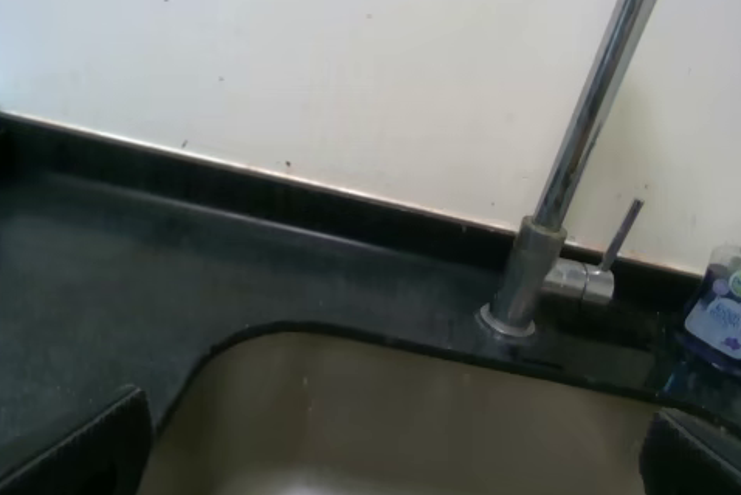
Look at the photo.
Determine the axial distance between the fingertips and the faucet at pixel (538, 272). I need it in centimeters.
The fingertips would come level with the faucet at pixel (538, 272) after a forward move of 26.8 centimeters.
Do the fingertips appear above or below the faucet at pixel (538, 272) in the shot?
The fingertips appear below the faucet at pixel (538, 272) in the shot.
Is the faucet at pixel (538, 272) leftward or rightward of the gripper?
To center on the faucet at pixel (538, 272), the arm must translate right.
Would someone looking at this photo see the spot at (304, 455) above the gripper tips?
No.
